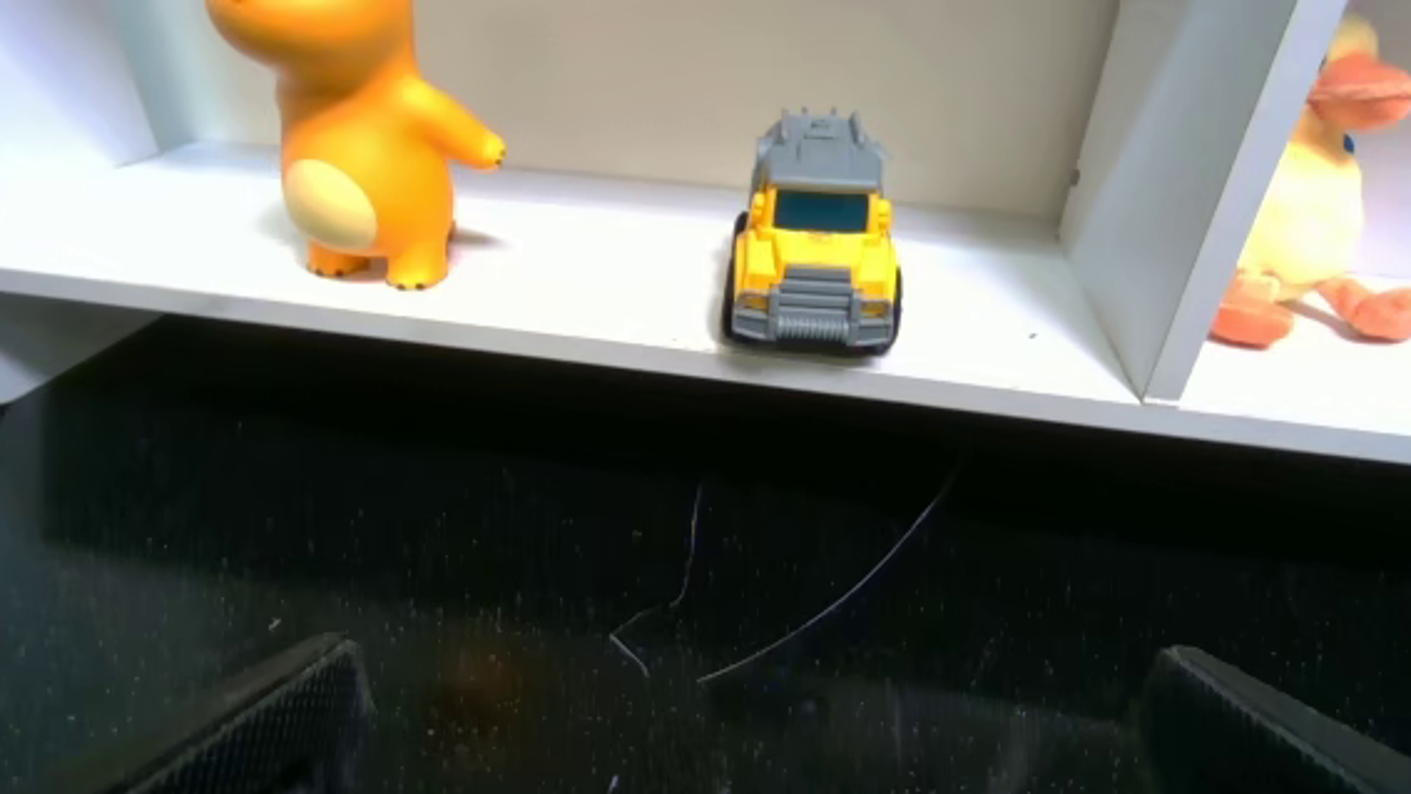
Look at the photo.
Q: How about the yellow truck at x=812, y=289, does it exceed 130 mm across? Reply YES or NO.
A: NO
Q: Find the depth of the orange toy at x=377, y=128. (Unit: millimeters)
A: 300 mm
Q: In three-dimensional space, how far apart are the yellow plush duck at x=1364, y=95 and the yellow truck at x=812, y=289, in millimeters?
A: 220 mm
